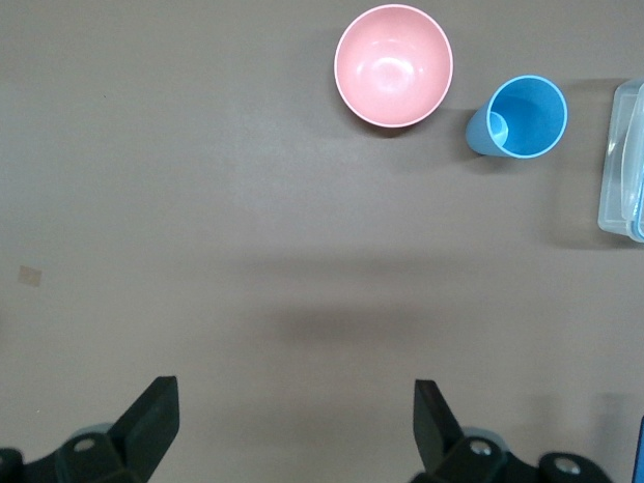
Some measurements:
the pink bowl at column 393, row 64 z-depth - 19.1 in
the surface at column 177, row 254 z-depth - 21.0 in
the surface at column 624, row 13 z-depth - 19.1 in
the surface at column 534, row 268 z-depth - 20.7 in
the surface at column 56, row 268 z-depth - 21.3 in
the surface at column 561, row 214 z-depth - 20.4 in
